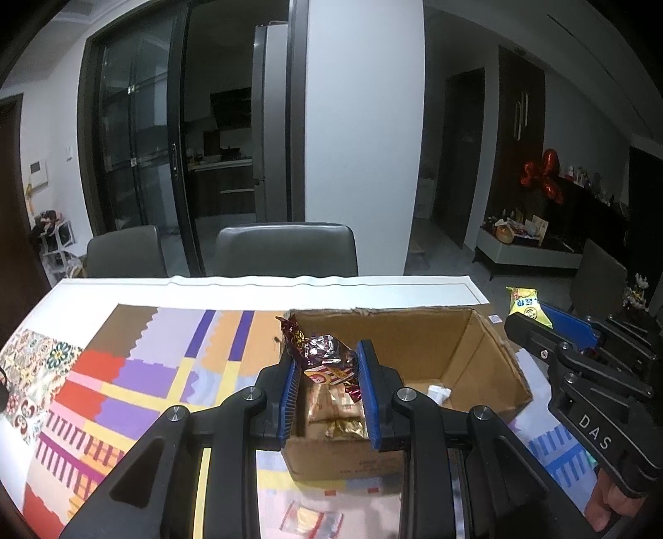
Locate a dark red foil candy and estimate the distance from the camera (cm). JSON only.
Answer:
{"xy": [321, 356], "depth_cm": 10.8}

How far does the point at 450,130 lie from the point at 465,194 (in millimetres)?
935

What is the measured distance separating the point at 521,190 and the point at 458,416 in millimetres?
2709

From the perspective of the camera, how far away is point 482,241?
2088 millimetres

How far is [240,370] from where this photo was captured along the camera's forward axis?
1.220ft

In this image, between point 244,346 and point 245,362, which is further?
point 244,346

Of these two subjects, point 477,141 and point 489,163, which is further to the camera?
point 477,141

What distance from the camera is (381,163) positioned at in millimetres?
1153

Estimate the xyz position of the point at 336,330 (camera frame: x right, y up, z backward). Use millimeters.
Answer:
(9, -54, -281)

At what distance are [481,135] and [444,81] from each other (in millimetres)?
1216

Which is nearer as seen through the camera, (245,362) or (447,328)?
(447,328)

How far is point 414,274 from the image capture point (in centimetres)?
164.9

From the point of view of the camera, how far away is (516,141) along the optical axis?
5.209 feet

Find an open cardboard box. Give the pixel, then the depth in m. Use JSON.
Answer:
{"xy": [489, 344], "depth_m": 0.243}

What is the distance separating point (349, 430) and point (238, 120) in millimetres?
3541

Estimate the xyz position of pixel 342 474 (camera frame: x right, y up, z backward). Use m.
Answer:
(0.015, -0.196, -0.206)

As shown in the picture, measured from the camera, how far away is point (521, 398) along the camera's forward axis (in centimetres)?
17.3

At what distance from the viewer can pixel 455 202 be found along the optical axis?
2.654 meters

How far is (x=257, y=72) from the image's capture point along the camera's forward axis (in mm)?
1043
